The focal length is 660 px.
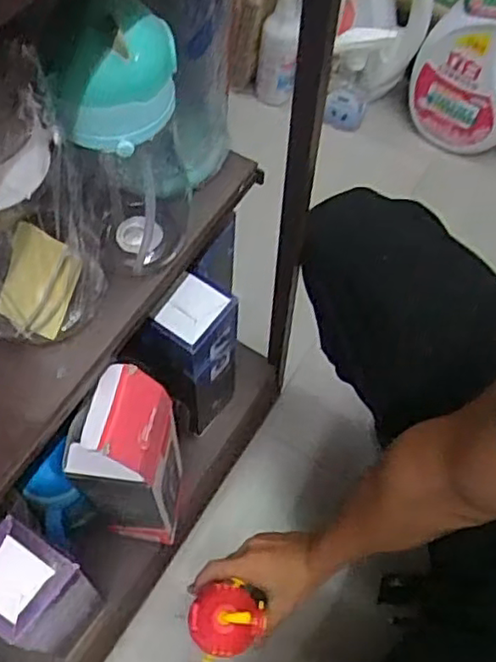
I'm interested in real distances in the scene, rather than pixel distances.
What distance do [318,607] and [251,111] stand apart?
95.1 cm

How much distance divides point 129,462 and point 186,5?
304 mm

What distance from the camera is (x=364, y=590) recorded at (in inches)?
32.27

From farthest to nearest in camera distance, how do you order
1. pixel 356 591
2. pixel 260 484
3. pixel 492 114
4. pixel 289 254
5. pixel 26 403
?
pixel 492 114 → pixel 260 484 → pixel 356 591 → pixel 289 254 → pixel 26 403

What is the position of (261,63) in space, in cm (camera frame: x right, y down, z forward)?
(2.4, -49.5, 125.2)

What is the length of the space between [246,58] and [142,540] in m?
0.899

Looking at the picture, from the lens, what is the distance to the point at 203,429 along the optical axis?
0.781 m

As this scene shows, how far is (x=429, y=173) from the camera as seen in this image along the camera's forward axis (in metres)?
1.208

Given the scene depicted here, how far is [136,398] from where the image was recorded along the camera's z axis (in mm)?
475

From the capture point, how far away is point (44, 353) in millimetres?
449

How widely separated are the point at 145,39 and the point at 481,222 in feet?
3.414

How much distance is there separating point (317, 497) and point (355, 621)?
191 millimetres

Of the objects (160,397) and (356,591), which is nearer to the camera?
(160,397)

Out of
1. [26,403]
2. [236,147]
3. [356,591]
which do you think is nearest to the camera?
[26,403]

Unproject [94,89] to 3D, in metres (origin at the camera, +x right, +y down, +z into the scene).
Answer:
(-0.079, -0.123, 0.339)

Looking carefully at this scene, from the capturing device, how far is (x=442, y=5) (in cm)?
115.0

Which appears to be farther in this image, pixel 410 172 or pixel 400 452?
pixel 410 172

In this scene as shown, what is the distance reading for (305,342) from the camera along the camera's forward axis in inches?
36.58

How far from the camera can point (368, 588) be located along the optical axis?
82.0 centimetres

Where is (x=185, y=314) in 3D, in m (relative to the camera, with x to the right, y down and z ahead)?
(-0.056, -0.014, 0.586)

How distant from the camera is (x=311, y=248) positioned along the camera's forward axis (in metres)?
0.699

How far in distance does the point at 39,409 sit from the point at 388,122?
946mm
